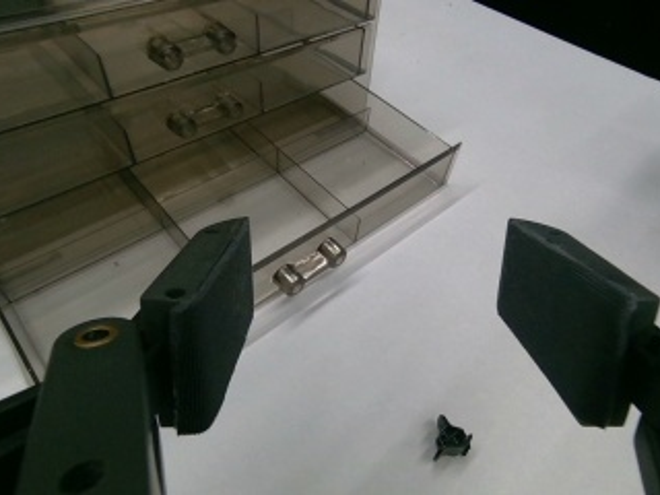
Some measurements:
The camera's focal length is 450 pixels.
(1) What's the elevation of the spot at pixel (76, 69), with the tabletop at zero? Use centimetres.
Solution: 8.7
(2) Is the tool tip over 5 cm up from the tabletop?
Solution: yes
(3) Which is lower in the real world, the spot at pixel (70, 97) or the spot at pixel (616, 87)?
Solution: spot at pixel (616, 87)
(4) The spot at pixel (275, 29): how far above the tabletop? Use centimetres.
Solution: 8.1
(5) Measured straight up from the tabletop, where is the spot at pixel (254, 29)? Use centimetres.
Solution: 8.4
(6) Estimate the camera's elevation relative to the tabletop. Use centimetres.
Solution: 17.6
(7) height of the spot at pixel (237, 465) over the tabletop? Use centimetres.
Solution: 0.0
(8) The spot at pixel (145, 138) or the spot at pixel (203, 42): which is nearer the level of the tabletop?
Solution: spot at pixel (145, 138)
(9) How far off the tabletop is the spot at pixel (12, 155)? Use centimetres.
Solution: 6.3
